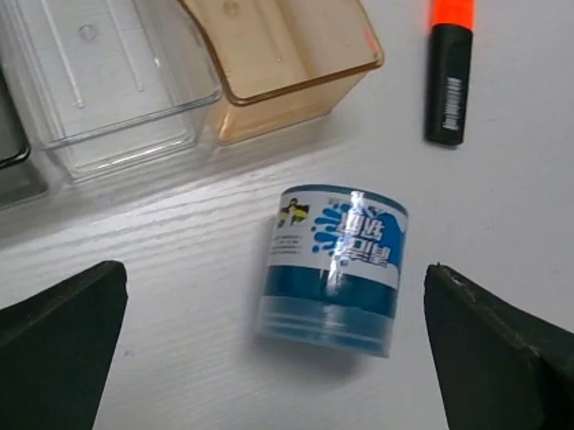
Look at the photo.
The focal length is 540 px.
If you measured straight from the surface at column 205, row 257 to the surface at column 391, row 322 with a ruler, what would you get (centimeters)?
10.1
Where along the depth axis is the surface at column 92, row 238, counting from the camera (centimeters)?
27.0
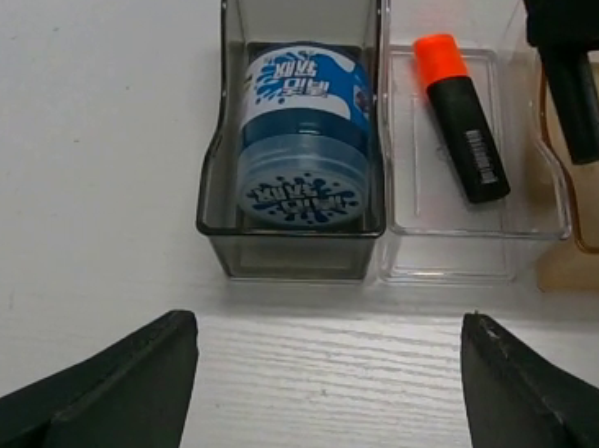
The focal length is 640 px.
If you measured straight from the surface at column 588, row 221 to the surface at column 319, row 350 with a ruler, what would you get (centimeters)?
16.3
Where along the depth axis is the surface at column 223, row 324, counting from the camera (centimeters)?
32.2
